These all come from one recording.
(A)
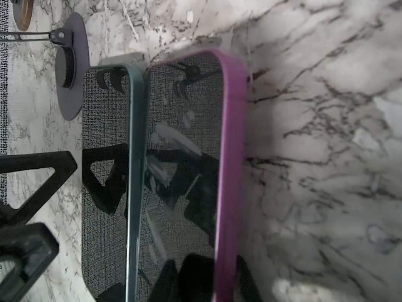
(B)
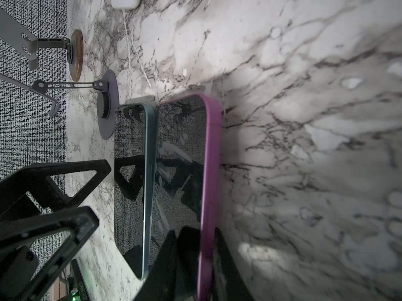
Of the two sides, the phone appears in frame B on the left.
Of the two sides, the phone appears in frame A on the left.
